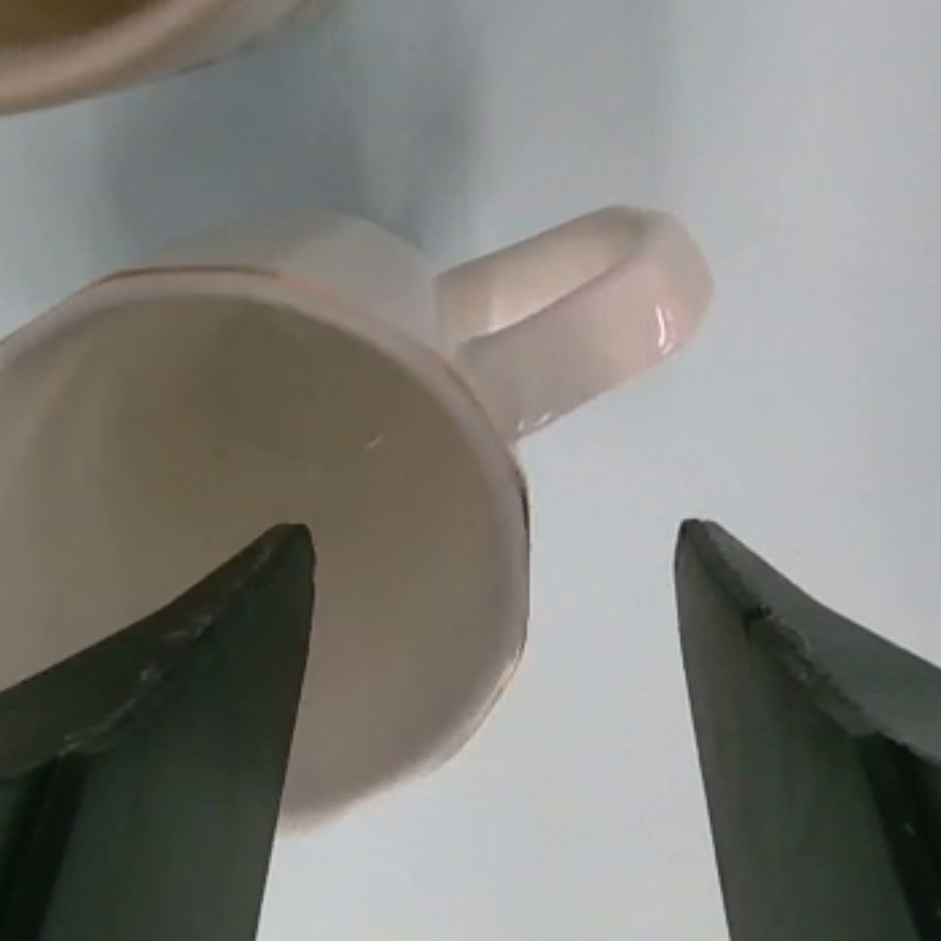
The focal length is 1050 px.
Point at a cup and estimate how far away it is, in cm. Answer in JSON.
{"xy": [283, 372], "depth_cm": 23.3}
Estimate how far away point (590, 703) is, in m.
0.283
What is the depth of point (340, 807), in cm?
15.1
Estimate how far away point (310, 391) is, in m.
0.236
